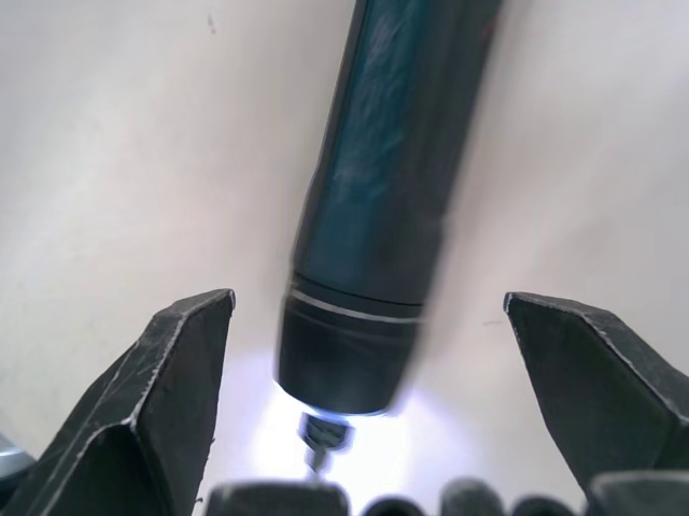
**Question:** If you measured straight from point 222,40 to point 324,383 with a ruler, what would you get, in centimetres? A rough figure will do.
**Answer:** Roughly 10cm

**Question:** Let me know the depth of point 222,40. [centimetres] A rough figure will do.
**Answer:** Roughly 13cm

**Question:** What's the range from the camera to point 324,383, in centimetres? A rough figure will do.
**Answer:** Roughly 11cm

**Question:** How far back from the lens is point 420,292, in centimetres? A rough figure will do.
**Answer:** Roughly 11cm

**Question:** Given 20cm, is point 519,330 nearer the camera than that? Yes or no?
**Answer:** Yes

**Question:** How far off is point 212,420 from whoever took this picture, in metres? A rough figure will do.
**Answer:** Roughly 0.08m

